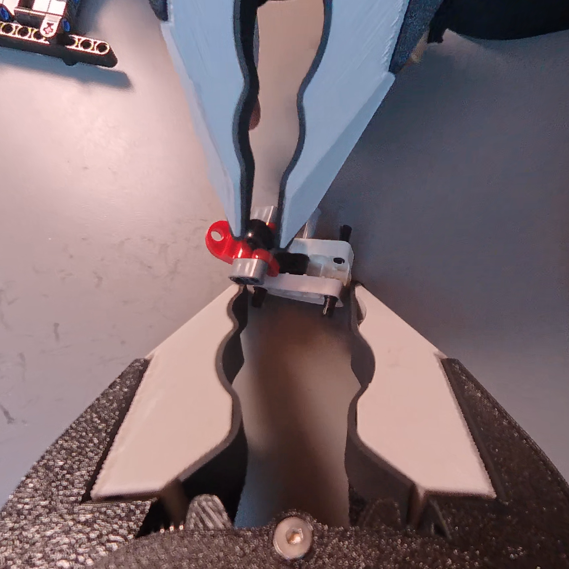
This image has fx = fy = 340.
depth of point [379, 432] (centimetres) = 6.9
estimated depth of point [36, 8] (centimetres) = 19.8
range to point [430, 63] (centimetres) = 19.4
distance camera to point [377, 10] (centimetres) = 9.5
